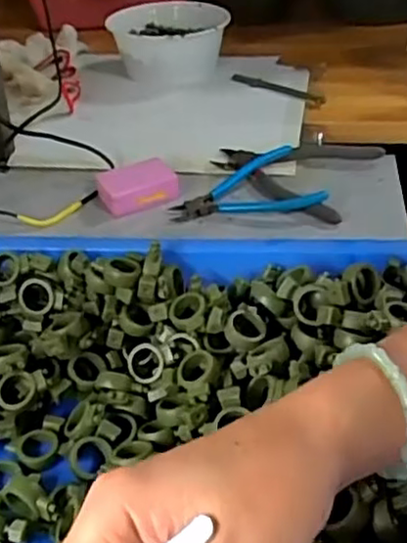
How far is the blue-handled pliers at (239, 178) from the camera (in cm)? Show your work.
Edges: (171, 208), (327, 195)
Actual size across the line of sight ≈ 16.0 cm
Apparent size = sqrt((327 - 171)^2 + (208 - 195)^2) = 157 px
Focal length ≈ 670 px
Distance from the camera = focal length * actual size / apparent size = 670 * 16.0 / 157 = 68.3 cm
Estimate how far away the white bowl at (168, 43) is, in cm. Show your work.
Edges: (105, 21), (230, 21)
Actual size across the line of sight ≈ 17.8 cm
Apparent size = 230 - 105 = 125 px
Distance from the camera = focal length * actual size / apparent size = 670 * 17.8 / 125 = 95.4 cm
